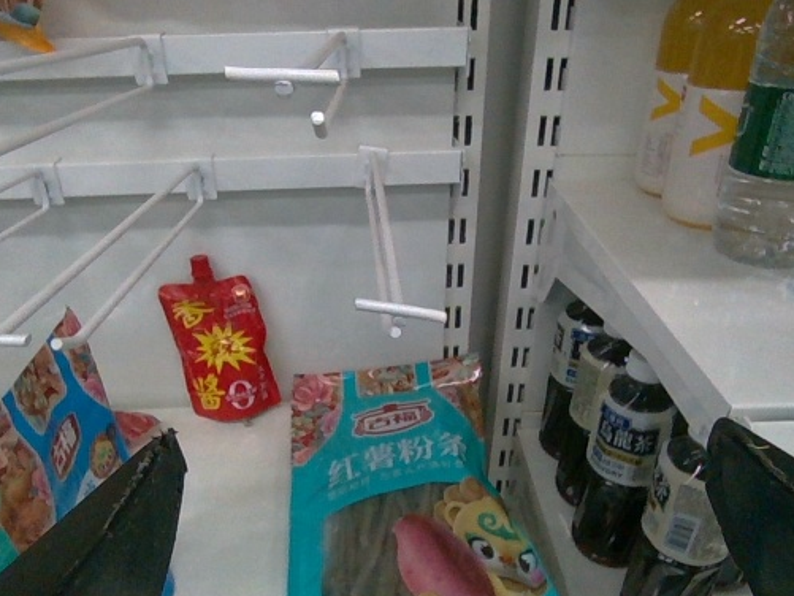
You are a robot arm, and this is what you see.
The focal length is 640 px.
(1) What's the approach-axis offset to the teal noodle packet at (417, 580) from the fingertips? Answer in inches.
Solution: Approx. 8.5 in.
